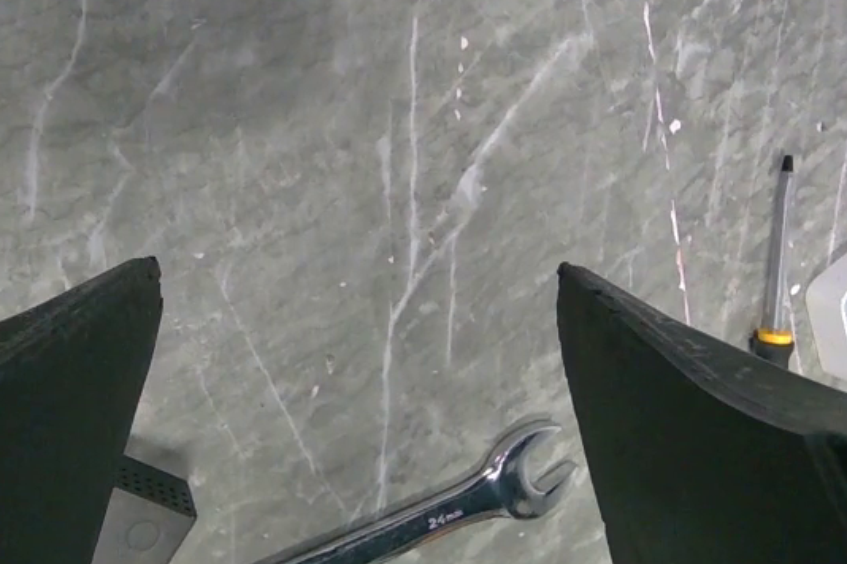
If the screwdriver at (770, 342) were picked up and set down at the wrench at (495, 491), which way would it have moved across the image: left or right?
Left
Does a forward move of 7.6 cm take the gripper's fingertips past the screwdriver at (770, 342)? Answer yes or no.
No
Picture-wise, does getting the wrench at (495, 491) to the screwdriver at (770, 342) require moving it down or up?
Up
